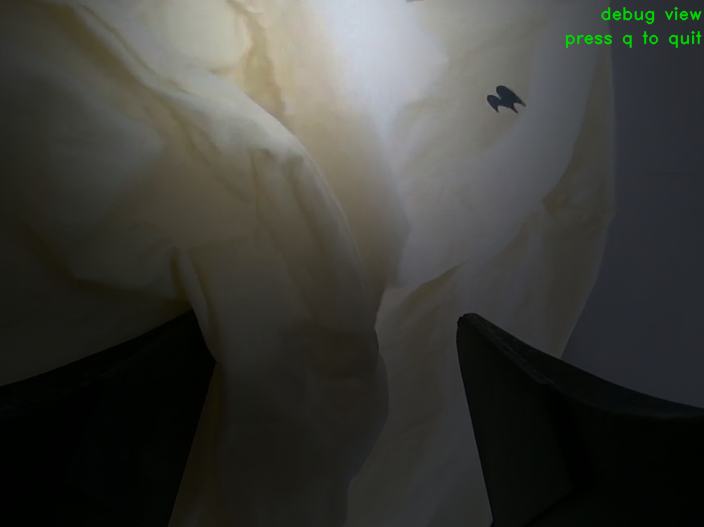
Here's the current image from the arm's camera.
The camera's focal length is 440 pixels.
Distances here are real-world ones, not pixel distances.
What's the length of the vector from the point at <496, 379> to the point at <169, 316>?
9.1cm.
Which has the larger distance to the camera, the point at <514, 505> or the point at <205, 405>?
The point at <205, 405>.
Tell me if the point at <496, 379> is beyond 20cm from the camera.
No.
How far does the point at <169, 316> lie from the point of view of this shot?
12.6cm.
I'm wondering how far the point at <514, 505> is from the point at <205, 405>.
9.0cm.
